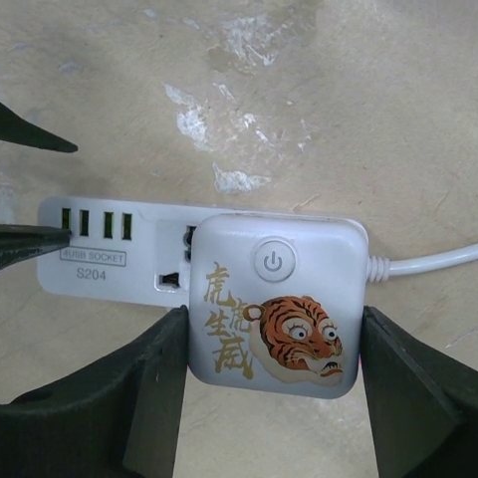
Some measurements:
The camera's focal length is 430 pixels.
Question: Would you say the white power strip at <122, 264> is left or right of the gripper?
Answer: left

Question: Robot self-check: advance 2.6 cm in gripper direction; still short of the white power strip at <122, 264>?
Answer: yes

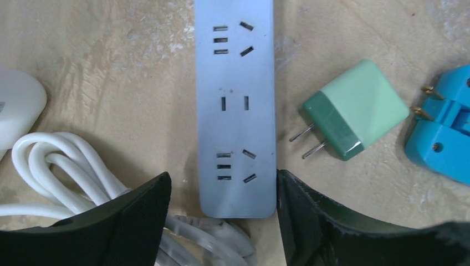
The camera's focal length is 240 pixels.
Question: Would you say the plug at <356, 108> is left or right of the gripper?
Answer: right

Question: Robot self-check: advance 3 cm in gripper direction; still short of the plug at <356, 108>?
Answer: no

